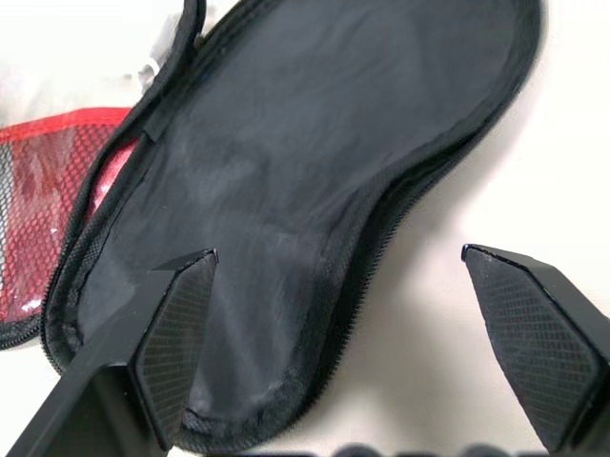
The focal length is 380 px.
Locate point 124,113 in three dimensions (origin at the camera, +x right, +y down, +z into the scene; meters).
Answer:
(-0.108, -0.070, 0.222)

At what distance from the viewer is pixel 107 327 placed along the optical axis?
0.213 feet

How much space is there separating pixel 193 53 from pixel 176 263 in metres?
0.171

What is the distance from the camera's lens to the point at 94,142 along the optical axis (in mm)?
218

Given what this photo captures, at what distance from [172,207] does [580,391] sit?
6.48 inches

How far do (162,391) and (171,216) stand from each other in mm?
122

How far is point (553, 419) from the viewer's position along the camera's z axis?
6.9 cm

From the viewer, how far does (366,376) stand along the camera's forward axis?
0.118 meters

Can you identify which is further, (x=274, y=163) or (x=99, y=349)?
(x=274, y=163)

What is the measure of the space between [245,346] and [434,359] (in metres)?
0.062

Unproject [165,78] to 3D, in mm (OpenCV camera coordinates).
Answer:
(-76, -84, 204)

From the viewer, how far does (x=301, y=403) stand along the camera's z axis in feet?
0.383

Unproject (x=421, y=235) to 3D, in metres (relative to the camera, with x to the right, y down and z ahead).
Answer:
(0.042, 0.002, 0.134)

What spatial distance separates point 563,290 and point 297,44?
174 millimetres

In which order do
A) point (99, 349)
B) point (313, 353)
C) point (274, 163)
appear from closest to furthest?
point (99, 349)
point (313, 353)
point (274, 163)

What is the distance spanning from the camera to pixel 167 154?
0.636 ft

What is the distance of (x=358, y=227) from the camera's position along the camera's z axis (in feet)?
0.418

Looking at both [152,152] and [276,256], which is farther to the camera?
[152,152]

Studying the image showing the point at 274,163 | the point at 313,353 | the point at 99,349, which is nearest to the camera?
the point at 99,349

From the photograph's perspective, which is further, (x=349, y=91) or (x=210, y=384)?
(x=349, y=91)

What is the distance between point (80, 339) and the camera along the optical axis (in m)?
0.165

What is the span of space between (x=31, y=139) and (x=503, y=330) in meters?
0.282

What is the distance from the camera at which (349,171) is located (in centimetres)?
15.1
